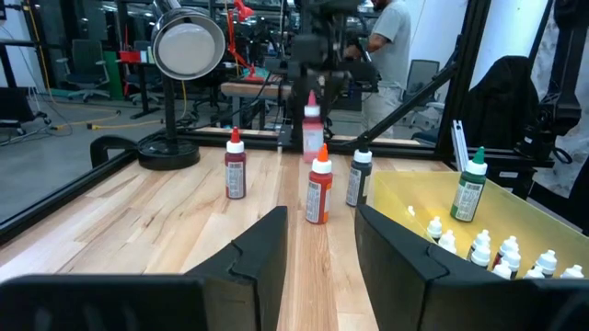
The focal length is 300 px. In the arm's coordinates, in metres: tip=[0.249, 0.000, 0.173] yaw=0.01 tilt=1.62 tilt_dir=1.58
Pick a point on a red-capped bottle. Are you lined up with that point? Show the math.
Red-capped bottle: pixel (236, 148)
Spot straight below the gripper: below the picture
Offset right in the picture ≈ -0.104 m
Offset up in the picture ≈ 0.369 m
Picture right, in the arm's axes = (cos(yaw), sin(yaw)) = (cos(0.01), sin(0.01)) = (1.000, 0.010)
Picture up, in the arm's axes = (-sin(yaw), cos(yaw)) = (-0.010, 1.000)
Move = offset right · picture right + offset up · picture up = -0.104 · (1.000, 0.010) + 0.369 · (-0.010, 1.000) = (-0.108, 0.368) m
Goal = tip + move = (0.249, 0.000) + (-0.108, 0.368) = (0.141, 0.368) m
Length of the move = √((-0.108)² + 0.368²) = 0.384 m
Lined up (within 0.02 m)? 0.384 ≥ 0.02, so no
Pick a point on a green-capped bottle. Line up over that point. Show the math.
Green-capped bottle: pixel (473, 177)
Spot straight below the gripper: below the picture
Offset right in the picture ≈ 0.268 m
Offset up in the picture ≈ 0.333 m
Picture right, in the arm's axes = (cos(yaw), sin(yaw)) = (cos(0.01), sin(0.01)) = (1.000, 0.010)
Picture up, in the arm's axes = (-sin(yaw), cos(yaw)) = (-0.010, 1.000)
Move = offset right · picture right + offset up · picture up = 0.268 · (1.000, 0.010) + 0.333 · (-0.010, 1.000) = (0.265, 0.336) m
Goal = tip + move = (0.249, 0.000) + (0.265, 0.336) = (0.514, 0.336) m
Length of the move = √(0.265² + 0.336²) = 0.428 m
Lined up already (within 0.02 m)? 0.428 ≥ 0.02, so no
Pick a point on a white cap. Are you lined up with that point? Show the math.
White cap: pixel (571, 271)
Spot straight below the gripper: below the picture
Offset right in the picture ≈ 0.292 m
Offset up in the picture ≈ 0.169 m
Picture right, in the arm's axes = (cos(yaw), sin(yaw)) = (cos(0.01), sin(0.01)) = (1.000, 0.010)
Picture up, in the arm's axes = (-sin(yaw), cos(yaw)) = (-0.010, 1.000)
Move = offset right · picture right + offset up · picture up = 0.292 · (1.000, 0.010) + 0.169 · (-0.010, 1.000) = (0.290, 0.172) m
Goal = tip + move = (0.249, 0.000) + (0.290, 0.172) = (0.539, 0.172) m
Length of the move = √(0.290² + 0.172²) = 0.337 m
Lined up (within 0.02 m)? 0.337 ≥ 0.02, so no
